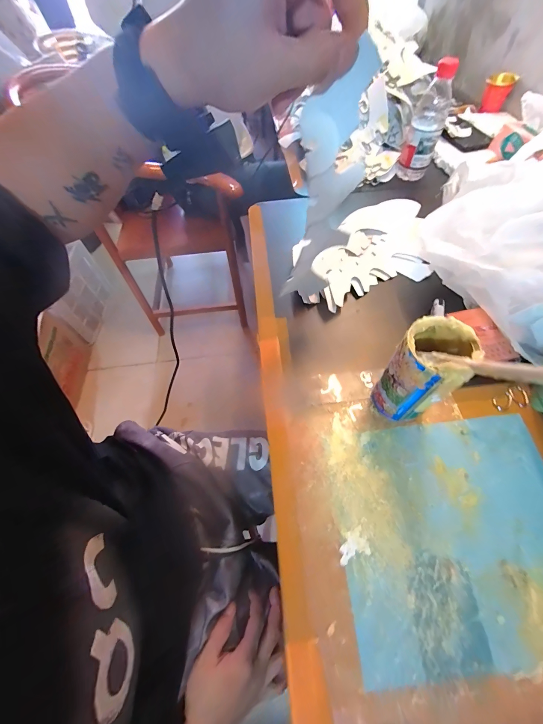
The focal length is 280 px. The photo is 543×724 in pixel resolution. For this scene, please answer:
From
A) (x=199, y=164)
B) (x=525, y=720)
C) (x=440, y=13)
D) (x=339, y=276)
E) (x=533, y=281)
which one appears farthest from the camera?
(x=440, y=13)

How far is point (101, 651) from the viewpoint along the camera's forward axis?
21.2 cm

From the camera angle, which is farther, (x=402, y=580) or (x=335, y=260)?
(x=335, y=260)

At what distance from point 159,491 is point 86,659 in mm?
229

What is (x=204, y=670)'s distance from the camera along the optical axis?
33.7cm

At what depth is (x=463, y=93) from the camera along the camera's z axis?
0.941m

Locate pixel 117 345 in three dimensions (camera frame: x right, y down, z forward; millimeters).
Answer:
(-761, -81, 1421)

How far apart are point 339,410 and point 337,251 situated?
0.280m

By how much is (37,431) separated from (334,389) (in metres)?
0.320

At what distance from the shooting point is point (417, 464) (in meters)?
0.317

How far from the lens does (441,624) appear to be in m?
0.243

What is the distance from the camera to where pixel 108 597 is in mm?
239

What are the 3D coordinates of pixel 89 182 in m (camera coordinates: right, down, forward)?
(-0.163, -0.161, 0.262)

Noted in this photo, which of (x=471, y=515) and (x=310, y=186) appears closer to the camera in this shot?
(x=310, y=186)

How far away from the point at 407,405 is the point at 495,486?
0.131 metres

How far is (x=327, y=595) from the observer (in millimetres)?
260

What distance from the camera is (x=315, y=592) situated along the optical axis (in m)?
0.262

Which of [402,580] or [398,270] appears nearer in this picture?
[402,580]

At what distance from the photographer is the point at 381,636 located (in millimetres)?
241

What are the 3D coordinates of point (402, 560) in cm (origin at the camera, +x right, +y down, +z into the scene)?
(13.1, 19.7, 26.8)

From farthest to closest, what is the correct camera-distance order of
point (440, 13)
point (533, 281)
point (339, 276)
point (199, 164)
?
point (440, 13) → point (199, 164) → point (339, 276) → point (533, 281)

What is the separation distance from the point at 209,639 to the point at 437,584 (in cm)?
30.3

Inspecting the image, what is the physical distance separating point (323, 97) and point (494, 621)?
1.515ft
